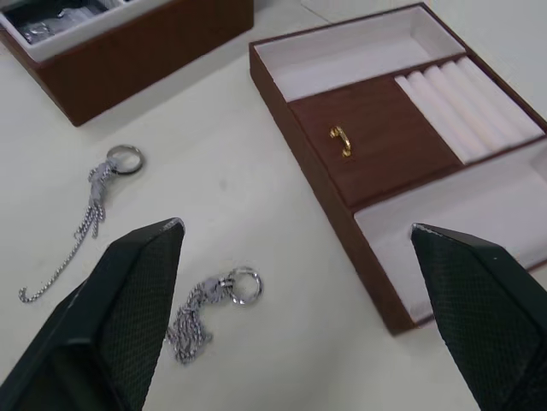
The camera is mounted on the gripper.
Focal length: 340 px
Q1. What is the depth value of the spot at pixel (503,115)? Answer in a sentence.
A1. I'd estimate 0.242 meters.

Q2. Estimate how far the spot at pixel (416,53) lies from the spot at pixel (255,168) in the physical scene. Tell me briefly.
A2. Best guess: 0.188 meters.

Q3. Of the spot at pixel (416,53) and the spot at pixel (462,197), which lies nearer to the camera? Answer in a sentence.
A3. The spot at pixel (462,197) is the nearer one.

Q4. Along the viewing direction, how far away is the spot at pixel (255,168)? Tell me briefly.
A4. Close to 0.226 meters.

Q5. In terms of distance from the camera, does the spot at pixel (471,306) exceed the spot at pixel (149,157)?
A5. no

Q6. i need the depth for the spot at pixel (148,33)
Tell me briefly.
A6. 0.238 meters.

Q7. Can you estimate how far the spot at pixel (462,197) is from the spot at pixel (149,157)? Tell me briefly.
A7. About 0.207 meters, straight-line.

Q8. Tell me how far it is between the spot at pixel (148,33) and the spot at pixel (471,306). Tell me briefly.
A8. ~0.256 meters

